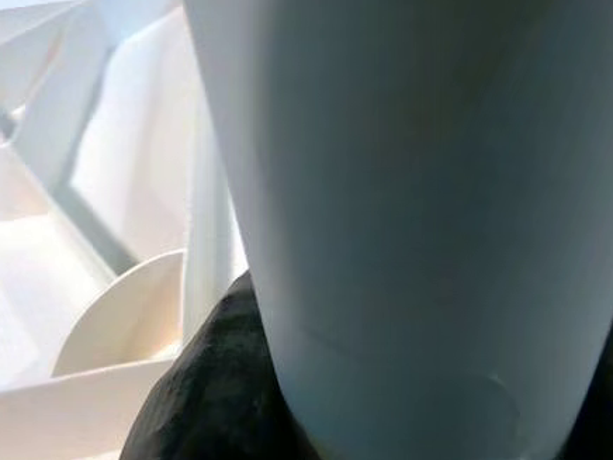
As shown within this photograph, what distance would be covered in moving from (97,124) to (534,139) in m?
0.267

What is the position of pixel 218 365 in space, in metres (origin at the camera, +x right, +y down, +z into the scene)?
(-0.009, 0.015, 0.063)

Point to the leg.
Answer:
(447, 182)

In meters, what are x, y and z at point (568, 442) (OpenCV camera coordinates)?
(0.029, 0.024, 0.062)

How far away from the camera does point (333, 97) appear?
0.154ft

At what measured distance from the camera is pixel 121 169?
250 mm

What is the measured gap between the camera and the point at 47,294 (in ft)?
0.623

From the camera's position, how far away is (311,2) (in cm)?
4.4

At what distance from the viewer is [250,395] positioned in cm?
6.1

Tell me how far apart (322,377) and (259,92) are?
28 millimetres

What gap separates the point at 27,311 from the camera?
185 millimetres

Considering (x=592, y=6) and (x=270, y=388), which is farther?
(x=270, y=388)

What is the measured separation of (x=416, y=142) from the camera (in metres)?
0.047

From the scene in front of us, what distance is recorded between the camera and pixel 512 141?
0.151 ft

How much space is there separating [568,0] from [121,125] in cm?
26.4

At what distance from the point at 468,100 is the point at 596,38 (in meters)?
0.012
